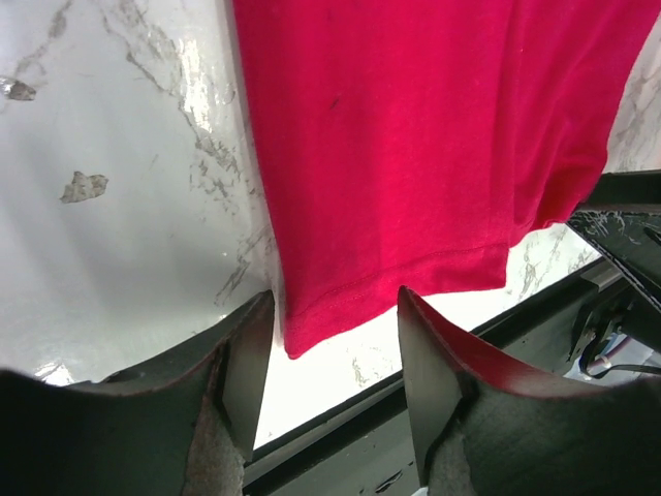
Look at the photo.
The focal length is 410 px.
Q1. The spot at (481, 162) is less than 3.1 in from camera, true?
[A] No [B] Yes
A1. [A]

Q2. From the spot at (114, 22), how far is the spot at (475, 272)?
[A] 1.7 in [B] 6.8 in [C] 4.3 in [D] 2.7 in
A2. [B]

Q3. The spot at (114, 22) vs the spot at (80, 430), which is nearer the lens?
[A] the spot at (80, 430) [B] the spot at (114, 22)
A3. [A]

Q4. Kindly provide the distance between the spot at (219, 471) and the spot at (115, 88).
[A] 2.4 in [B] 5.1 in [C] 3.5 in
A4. [C]

